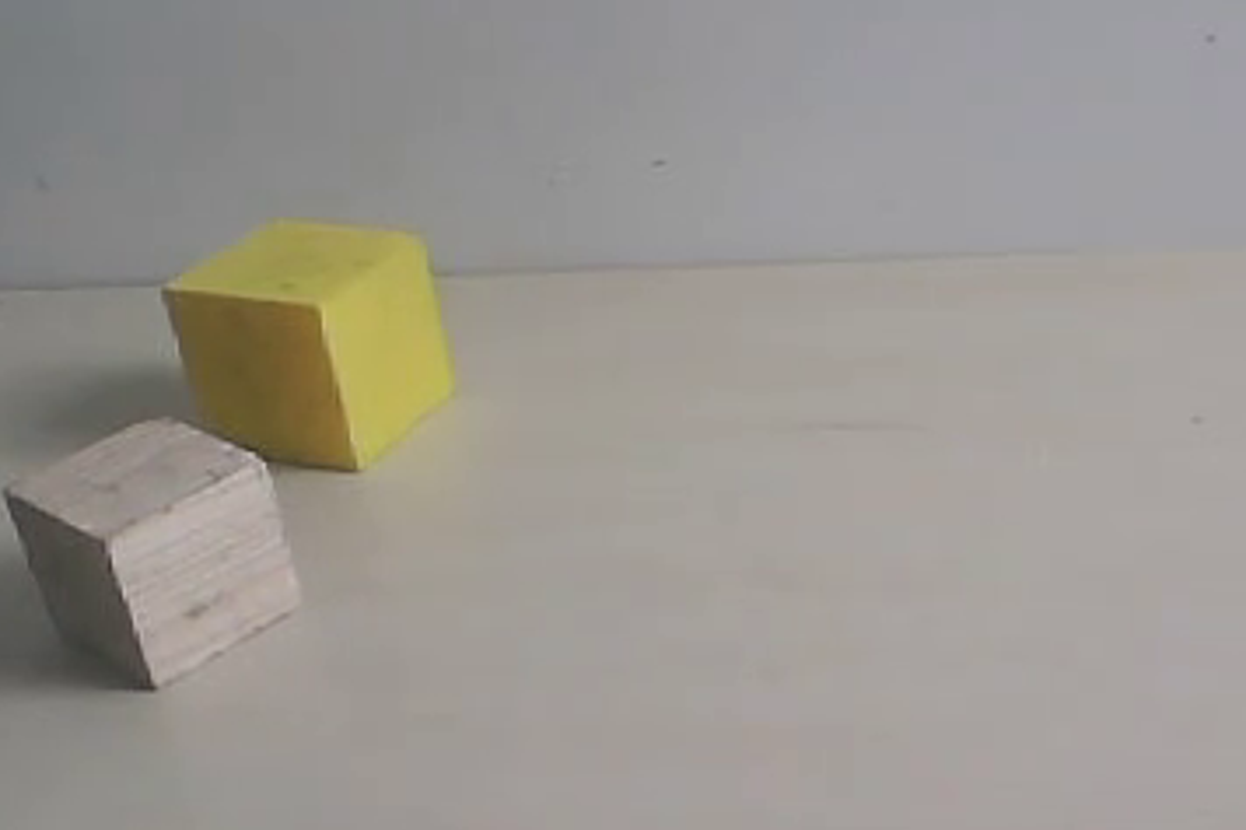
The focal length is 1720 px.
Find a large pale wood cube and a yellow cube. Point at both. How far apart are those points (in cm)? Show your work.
Large pale wood cube: at (148, 534), depth ~ 45.6 cm
Yellow cube: at (313, 341), depth ~ 54.5 cm
Gap in the image plane ~ 6.4 cm
Depth gap = 54.5 - 45.6 = 8.9 cm
Distance = sqrt(gap in the image plane**2 + depth gap**2) = sqrt(6.4**2 + 8.9**2) = 11.0 cm
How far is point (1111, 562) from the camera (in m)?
0.496
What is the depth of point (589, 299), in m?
0.674
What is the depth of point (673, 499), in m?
0.542
